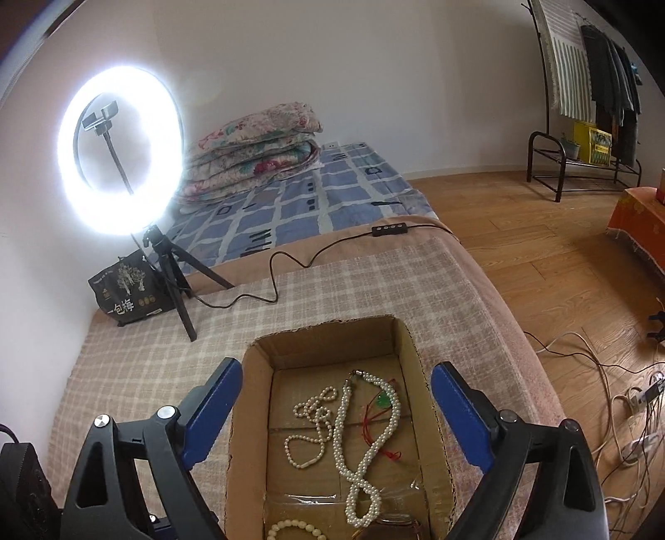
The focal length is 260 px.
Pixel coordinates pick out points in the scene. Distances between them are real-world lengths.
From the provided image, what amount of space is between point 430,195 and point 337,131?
656 millimetres

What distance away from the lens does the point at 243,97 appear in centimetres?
108.7

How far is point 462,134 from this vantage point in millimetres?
1301

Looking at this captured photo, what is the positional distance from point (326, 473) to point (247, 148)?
1088 millimetres

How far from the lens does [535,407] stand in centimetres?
18.3

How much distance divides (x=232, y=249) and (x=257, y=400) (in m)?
0.48

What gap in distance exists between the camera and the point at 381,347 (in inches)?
11.04

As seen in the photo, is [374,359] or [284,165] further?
[284,165]

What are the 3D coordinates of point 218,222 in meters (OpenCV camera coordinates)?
(-0.403, -0.227, 0.803)

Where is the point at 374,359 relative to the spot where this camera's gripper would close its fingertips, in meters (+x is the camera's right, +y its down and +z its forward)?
(0.045, 0.045, 0.156)

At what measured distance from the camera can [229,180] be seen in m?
0.97

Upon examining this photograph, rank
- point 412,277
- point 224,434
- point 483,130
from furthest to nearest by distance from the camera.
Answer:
point 483,130, point 412,277, point 224,434

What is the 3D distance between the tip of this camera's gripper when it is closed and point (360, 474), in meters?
0.15

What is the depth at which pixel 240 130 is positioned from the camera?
82.9 centimetres

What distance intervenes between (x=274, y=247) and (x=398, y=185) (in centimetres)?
41.8

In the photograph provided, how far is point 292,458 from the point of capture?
219 millimetres

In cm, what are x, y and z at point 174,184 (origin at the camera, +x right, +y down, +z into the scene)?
(-21.6, -14.1, 27.5)

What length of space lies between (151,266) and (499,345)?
0.59 m

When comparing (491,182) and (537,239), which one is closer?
(537,239)

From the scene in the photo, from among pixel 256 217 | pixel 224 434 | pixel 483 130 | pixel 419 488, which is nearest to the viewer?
pixel 419 488

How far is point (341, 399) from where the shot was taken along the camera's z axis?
250mm

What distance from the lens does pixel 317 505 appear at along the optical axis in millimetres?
176

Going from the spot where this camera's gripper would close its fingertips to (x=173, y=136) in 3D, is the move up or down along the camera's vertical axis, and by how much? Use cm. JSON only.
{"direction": "up", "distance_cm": 22.0}

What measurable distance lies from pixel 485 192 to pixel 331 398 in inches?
57.99

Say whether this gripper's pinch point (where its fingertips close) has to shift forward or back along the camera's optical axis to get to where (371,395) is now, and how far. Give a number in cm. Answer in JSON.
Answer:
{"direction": "forward", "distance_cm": 12.4}

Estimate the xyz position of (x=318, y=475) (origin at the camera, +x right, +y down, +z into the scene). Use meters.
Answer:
(-0.015, 0.183, 0.201)

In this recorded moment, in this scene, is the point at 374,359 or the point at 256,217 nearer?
the point at 374,359
